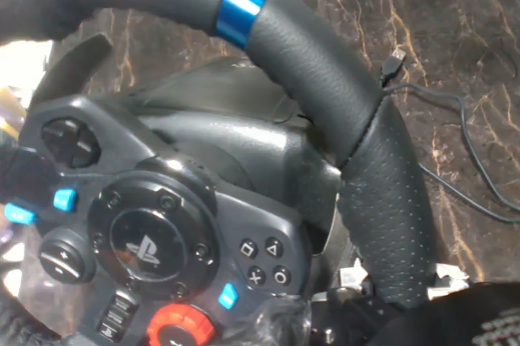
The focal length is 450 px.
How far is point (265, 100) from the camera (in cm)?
28.6
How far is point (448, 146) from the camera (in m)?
0.410
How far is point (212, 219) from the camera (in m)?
0.200
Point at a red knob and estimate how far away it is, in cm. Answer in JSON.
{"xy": [180, 323], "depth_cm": 21.7}
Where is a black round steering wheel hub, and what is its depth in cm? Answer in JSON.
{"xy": [151, 223], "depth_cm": 20.2}
